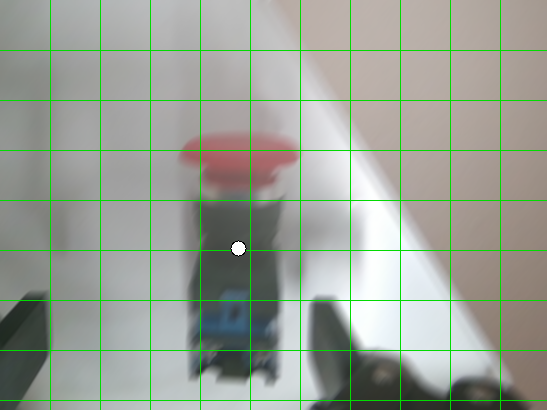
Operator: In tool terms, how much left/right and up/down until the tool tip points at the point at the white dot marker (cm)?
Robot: right 1.9cm, up 3.0cm
